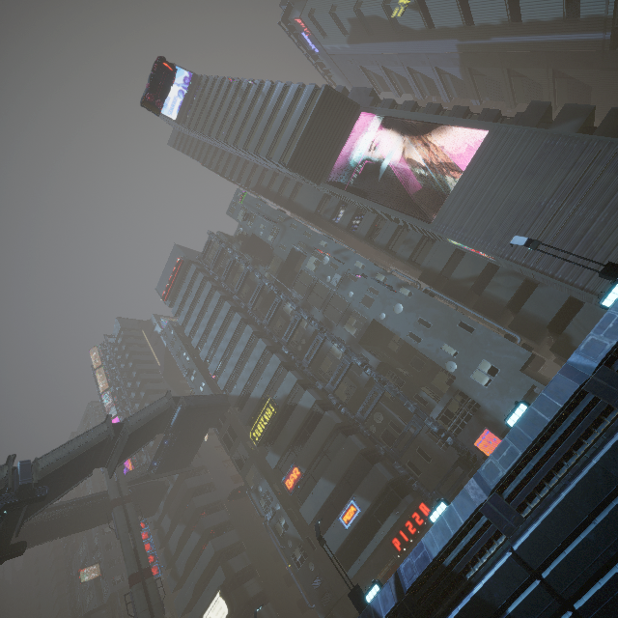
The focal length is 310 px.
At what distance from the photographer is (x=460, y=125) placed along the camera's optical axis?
26.1m

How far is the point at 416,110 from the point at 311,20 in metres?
42.1

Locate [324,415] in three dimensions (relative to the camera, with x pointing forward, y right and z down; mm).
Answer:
(28297, 1459, 9771)

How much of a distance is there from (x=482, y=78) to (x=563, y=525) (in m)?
62.1

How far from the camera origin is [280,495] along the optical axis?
32688mm

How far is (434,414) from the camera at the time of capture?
990 inches

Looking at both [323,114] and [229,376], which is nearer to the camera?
[323,114]

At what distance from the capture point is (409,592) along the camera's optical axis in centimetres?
1317

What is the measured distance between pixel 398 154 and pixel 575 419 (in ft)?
148

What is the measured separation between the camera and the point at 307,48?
6712cm

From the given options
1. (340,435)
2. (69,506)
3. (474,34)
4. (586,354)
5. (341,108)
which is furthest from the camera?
(474,34)

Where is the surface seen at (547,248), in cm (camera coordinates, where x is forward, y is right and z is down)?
(2081, 1610, -406)

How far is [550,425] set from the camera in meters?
11.1

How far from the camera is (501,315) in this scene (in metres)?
25.3

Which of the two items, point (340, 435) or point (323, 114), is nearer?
point (340, 435)

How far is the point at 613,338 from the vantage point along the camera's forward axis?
10570mm

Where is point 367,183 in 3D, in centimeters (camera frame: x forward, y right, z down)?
(5138, 971, -2079)

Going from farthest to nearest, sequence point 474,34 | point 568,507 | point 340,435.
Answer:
point 474,34
point 340,435
point 568,507

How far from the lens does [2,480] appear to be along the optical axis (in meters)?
20.5

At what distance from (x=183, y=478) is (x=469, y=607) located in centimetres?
4527

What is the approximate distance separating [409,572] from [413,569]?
0.91ft

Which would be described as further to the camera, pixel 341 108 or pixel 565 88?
pixel 565 88

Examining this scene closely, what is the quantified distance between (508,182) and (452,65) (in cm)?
4015
